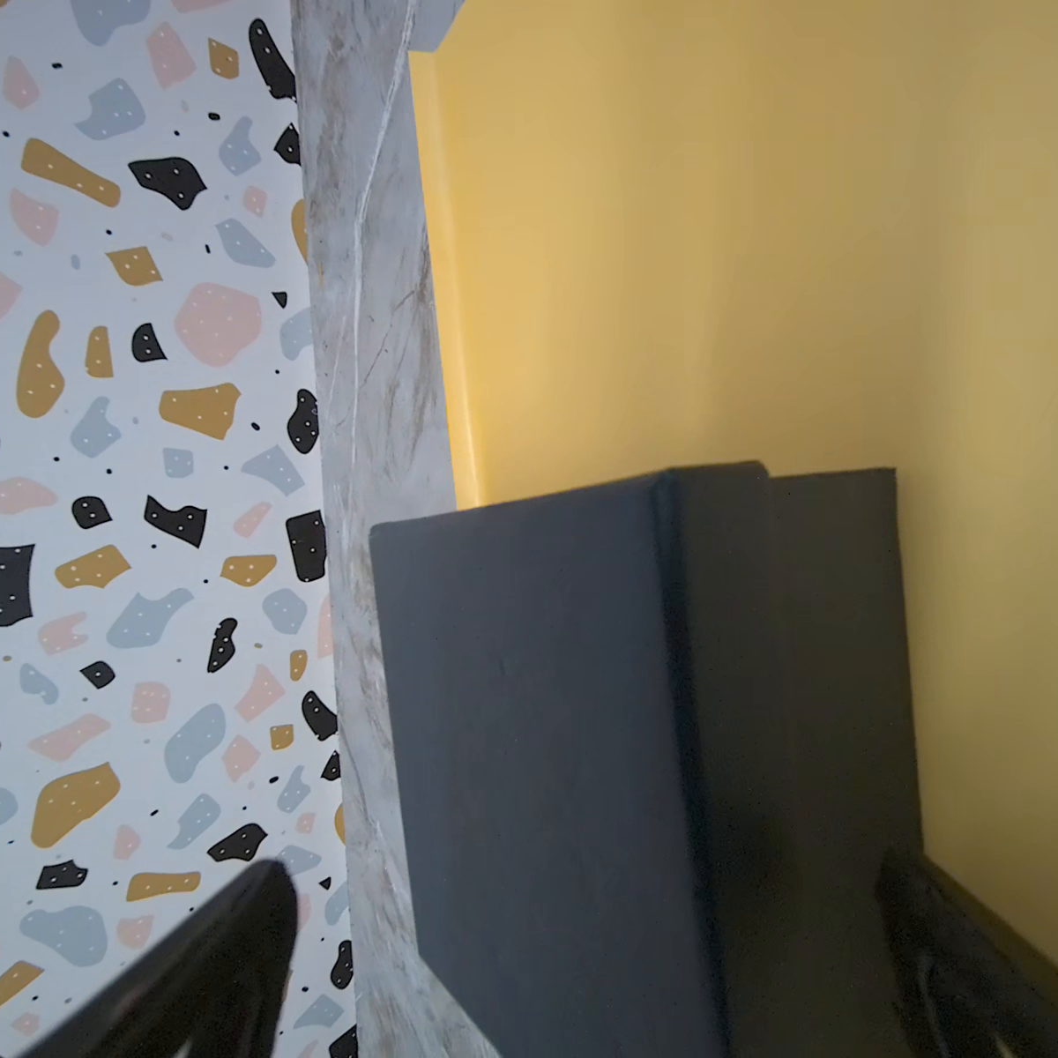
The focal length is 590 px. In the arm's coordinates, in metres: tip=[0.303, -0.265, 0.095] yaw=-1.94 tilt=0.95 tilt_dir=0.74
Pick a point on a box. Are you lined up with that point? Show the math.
Box: pixel (532, 732)
Spot straight below the gripper: (612, 873)
Offset right in the picture ≈ -0.023 m
Offset up in the picture ≈ 0.016 m
Picture right, in the arm's axes = (cos(yaw), sin(yaw)) = (cos(-1.94), sin(-1.94)) = (-0.361, -0.933)
Picture up, in the arm's axes = (-sin(yaw), cos(yaw)) = (0.933, -0.361)
Move = offset right × picture right + offset up × picture up = -0.023 × (-0.361, -0.933) + 0.016 × (0.933, -0.361) = (0.023, 0.016) m
New position = tip + move = (0.303, -0.265) + (0.023, 0.016) = (0.326, -0.249) m
Length of the move = √(0.023² + 0.016²) = 0.028 m
Lined up (within 0.02 m)? 0.028 ≥ 0.02, so no
